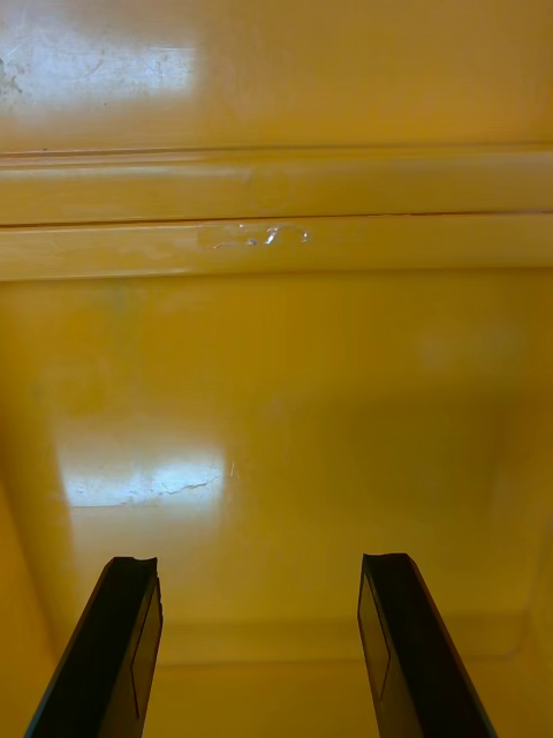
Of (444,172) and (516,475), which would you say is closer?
(444,172)

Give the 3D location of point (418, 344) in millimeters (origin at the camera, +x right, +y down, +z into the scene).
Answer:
(71, -6, 209)

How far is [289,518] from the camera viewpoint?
248mm

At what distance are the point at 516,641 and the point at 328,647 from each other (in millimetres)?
119

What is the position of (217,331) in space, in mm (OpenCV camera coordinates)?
(-22, -12, 207)

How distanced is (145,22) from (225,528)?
0.235 meters

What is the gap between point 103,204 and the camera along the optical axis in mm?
122

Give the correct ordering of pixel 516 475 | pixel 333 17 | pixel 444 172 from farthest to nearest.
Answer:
pixel 516 475 → pixel 333 17 → pixel 444 172

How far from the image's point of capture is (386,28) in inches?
6.38

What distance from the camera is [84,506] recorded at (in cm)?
24.7

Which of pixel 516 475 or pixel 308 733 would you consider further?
pixel 308 733

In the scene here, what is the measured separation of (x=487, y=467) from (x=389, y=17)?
0.207m

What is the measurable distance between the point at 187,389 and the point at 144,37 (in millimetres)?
143

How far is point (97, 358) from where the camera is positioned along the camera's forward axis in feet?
0.699

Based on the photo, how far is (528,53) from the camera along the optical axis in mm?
165

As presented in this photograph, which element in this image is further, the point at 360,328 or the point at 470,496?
the point at 470,496

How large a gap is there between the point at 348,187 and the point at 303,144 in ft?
0.221

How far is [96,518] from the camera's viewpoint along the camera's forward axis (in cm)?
25.0

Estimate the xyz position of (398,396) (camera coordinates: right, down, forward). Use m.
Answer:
(0.064, 0.018, 0.219)

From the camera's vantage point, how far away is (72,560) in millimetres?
263

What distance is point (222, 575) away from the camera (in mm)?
265

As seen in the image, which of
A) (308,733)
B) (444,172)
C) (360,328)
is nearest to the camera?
(444,172)

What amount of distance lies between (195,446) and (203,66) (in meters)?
0.167
